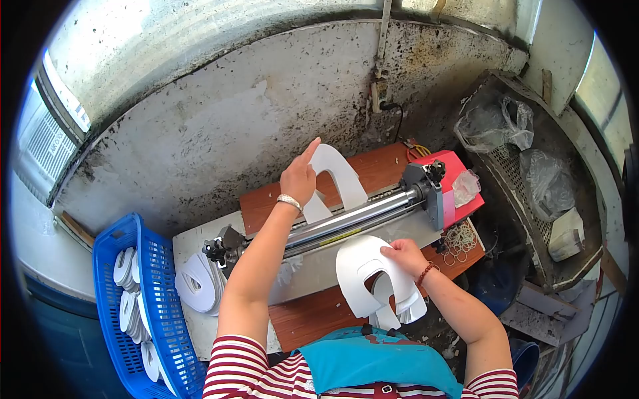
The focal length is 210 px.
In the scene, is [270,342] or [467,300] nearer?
[467,300]

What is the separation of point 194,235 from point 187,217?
25.1 centimetres

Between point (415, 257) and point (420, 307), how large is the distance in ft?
1.008

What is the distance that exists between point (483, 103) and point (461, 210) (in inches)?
25.49

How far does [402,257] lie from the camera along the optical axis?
1.255ft

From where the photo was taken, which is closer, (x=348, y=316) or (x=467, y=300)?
(x=467, y=300)

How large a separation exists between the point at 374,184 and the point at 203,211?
0.830m

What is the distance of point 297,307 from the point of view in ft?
1.893

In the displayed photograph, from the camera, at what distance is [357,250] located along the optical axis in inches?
17.86

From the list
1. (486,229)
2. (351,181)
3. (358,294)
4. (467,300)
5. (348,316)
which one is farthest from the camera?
(486,229)

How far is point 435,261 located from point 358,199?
1.281ft

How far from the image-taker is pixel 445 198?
455 mm

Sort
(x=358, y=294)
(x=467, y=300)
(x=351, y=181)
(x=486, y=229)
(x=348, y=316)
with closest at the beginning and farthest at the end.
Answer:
(x=467, y=300), (x=358, y=294), (x=351, y=181), (x=348, y=316), (x=486, y=229)

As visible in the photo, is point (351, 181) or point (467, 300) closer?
point (467, 300)

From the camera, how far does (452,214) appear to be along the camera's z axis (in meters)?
0.472

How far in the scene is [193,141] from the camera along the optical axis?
1.868ft

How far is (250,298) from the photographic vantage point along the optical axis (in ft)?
0.960

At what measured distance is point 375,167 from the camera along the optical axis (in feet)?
2.640

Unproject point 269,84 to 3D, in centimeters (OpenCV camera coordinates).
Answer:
(-16.9, -33.2, 53.4)

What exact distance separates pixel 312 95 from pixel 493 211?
54.44 inches

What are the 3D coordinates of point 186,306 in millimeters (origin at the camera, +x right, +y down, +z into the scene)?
(-549, 439, 575)

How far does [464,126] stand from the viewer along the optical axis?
72.8cm

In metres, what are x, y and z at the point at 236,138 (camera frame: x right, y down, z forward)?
(-0.314, -0.200, 0.650)
